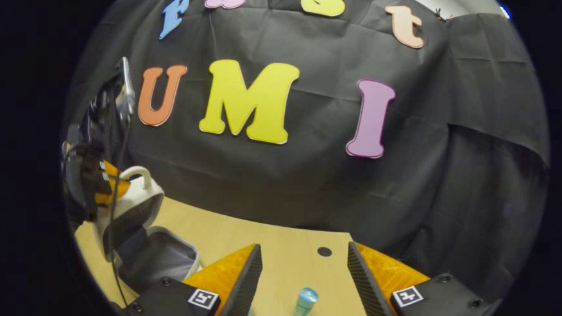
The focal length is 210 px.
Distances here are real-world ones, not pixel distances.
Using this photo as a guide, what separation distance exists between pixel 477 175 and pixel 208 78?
117.5 cm

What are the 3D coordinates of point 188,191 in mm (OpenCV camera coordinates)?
(-387, 149, 804)

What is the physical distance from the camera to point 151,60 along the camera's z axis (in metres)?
0.766

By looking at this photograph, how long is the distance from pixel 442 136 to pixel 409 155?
0.698 feet

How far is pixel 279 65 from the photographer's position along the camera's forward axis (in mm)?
683

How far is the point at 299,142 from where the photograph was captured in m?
0.707

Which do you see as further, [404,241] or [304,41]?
[404,241]

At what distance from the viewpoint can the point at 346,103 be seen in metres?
0.686

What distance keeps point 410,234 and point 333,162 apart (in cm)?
59.4

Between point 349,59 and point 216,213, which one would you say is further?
point 216,213

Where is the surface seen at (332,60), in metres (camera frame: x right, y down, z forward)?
(0.179, -0.413, 0.683)

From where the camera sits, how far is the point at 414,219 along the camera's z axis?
0.792m

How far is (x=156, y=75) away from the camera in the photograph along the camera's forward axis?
766 mm

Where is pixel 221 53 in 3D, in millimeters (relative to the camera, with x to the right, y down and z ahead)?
(-243, -469, 716)

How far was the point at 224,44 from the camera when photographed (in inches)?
27.99

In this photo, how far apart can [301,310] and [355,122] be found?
65.6 centimetres

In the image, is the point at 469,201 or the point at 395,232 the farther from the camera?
the point at 395,232

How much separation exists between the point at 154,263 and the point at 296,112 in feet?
2.254

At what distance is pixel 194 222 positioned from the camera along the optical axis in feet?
2.387

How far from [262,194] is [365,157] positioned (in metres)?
0.411

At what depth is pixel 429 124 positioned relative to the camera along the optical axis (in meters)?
0.728
